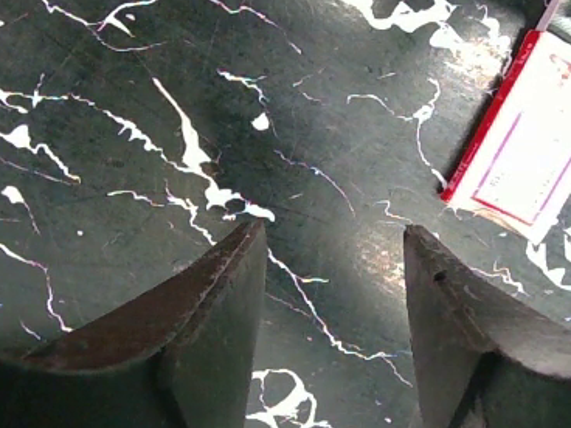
Q1. From the viewpoint of this shot, is the surface at (126, 84) under 300 millimetres away? Format: JSON
A1. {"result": true}

Q2. Check whether the distance from the camera to the surface at (214, 422) is below 50 millimetres. Format: JSON
A2. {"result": false}

Q3. Distance between the surface at (126, 84) and the surface at (284, 100) please
Report lengths in millimeters. A rough figure will do. Format: JSON
A3. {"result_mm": 54}

